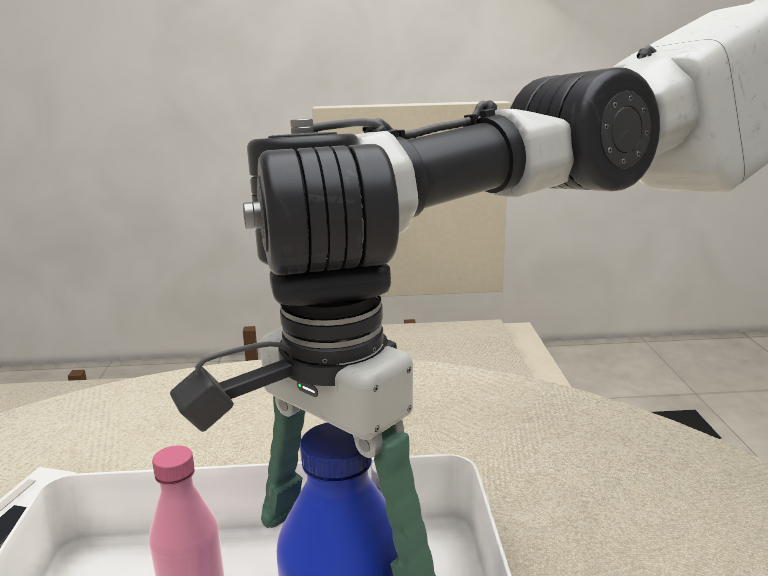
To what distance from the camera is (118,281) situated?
2.78 m

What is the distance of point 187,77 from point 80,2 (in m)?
0.42

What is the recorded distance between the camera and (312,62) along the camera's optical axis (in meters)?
2.53

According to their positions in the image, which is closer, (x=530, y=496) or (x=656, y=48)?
(x=656, y=48)

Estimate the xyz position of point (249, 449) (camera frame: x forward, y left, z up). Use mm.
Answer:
(939, 182, -218)

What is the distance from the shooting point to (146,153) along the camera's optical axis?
2607 mm

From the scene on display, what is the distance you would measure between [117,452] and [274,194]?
0.70 m

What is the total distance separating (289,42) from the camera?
8.202ft

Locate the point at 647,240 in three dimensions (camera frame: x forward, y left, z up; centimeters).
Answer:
(285.0, -108.1, 19.5)

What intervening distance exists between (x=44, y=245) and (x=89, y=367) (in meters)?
0.52

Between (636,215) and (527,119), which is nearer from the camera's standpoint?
(527,119)

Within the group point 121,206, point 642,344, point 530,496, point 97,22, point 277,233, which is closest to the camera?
point 277,233

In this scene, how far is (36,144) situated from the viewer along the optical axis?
2.57 metres

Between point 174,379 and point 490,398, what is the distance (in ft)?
1.67

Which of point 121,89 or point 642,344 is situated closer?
point 121,89

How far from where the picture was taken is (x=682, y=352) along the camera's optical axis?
2.86 m

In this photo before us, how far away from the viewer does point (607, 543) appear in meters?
0.76

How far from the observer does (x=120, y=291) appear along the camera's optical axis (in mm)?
2791

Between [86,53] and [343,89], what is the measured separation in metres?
0.92

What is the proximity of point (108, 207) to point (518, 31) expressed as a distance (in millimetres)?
1677

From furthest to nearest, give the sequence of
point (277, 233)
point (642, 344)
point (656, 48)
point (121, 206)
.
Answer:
point (642, 344), point (121, 206), point (656, 48), point (277, 233)

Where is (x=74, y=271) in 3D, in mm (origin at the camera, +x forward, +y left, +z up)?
(2751, 1226, 65)

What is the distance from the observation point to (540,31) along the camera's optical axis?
253.8cm
